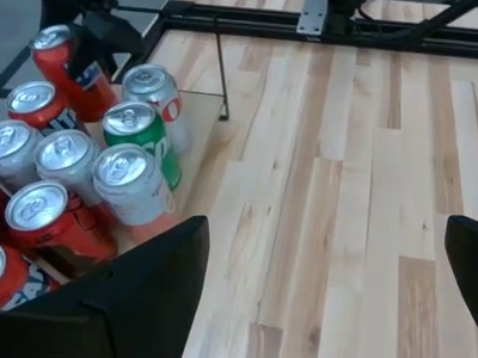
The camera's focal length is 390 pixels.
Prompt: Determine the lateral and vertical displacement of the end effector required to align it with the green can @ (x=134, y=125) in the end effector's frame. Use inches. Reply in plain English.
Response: You'd move 7.2 inches left and 1.9 inches down.

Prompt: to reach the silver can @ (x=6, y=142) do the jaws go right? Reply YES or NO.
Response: NO

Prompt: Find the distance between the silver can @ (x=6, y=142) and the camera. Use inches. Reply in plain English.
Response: About 15.9 inches.

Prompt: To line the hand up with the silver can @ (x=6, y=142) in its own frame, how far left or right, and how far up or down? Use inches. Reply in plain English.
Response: Move 12.3 inches left and 2.4 inches down.

